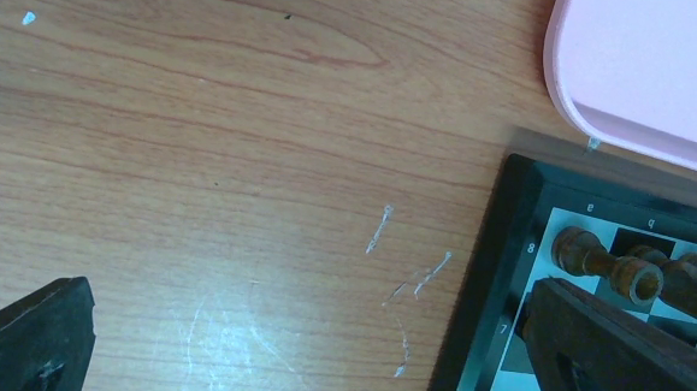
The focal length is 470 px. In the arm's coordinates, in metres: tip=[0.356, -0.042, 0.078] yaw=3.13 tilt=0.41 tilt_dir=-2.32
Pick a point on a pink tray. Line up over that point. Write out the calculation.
Pink tray: pixel (620, 45)
Spot straight below the gripper: (256, 217)
Error right in the picture ~ 0.144 m
Error up in the picture ~ 0.058 m
Picture right, in the arm's axes = (cos(yaw), sin(yaw)) = (cos(3.13), sin(3.13)) = (-1.000, 0.012)
Picture up, in the arm's axes = (-sin(yaw), cos(yaw)) = (-0.012, -1.000)
Move = error right * picture right + error up * picture up = 0.144 * (-1.000, 0.012) + 0.058 * (-0.012, -1.000) = (-0.145, -0.056) m
Goal = tip + move = (0.356, -0.042) + (-0.145, -0.056) = (0.211, -0.098) m
Length of the move = sqrt((-0.145)**2 + (-0.056)**2) = 0.155 m
Already lined up (within 0.02 m)? 0.155 >= 0.02, so no
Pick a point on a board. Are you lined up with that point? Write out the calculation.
Board: pixel (484, 381)
Spot straight below the gripper: (256, 217)
Error right in the picture ~ 0.081 m
Error up in the picture ~ -0.066 m
Picture right, in the arm's axes = (cos(yaw), sin(yaw)) = (cos(3.13), sin(3.13)) = (-1.000, 0.012)
Picture up, in the arm's axes = (-sin(yaw), cos(yaw)) = (-0.012, -1.000)
Move = error right * picture right + error up * picture up = 0.081 * (-1.000, 0.012) + (-0.066) * (-0.012, -1.000) = (-0.080, 0.067) m
Goal = tip + move = (0.356, -0.042) + (-0.080, 0.067) = (0.276, 0.025) m
Length of the move = sqrt((-0.080)**2 + 0.067**2) = 0.104 m
Lined up (within 0.02 m)? 0.104 >= 0.02, so no
